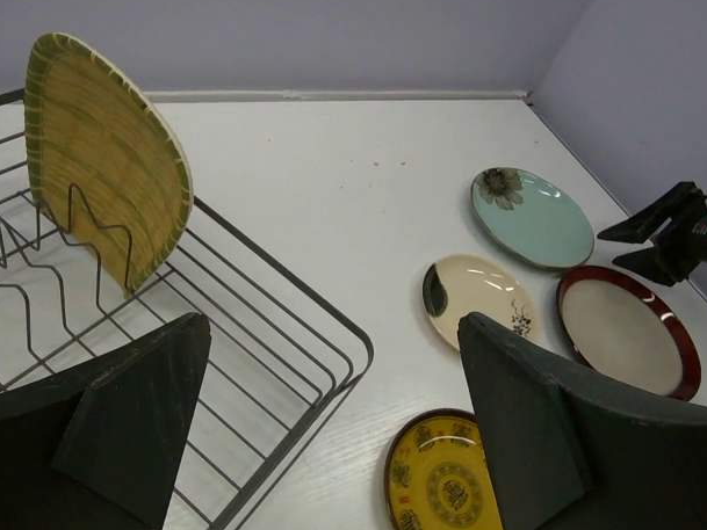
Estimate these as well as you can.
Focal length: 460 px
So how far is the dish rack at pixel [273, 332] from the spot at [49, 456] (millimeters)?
387 millimeters
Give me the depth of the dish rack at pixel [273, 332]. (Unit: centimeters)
45.3 centimeters
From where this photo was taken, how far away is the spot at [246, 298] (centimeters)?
46.7 centimeters
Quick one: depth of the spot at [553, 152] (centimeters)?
82.5 centimeters
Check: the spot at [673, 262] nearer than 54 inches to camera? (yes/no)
Yes
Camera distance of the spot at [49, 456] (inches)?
2.7 inches
